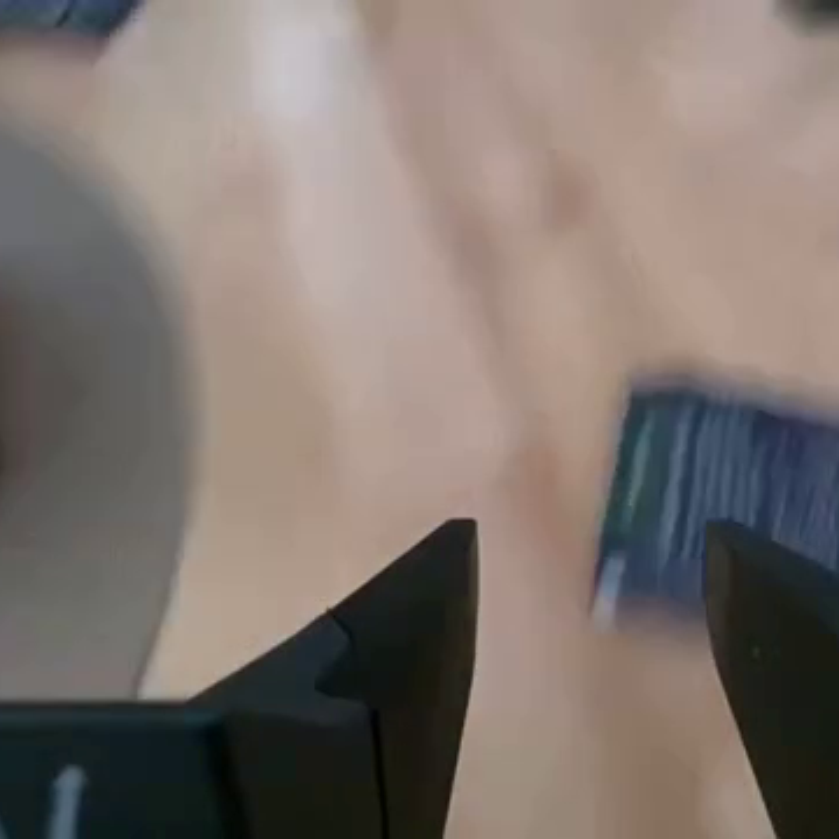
(1) Left or right of the claw is the dark navy square tea sachet near (x=802, y=474)?
Solution: Right.
(2) Tell me the along-axis distance from the gripper's tips to the dark navy square tea sachet near (x=802, y=474). Answer in centimetres. No need to be exact.
Solution: 6 cm.
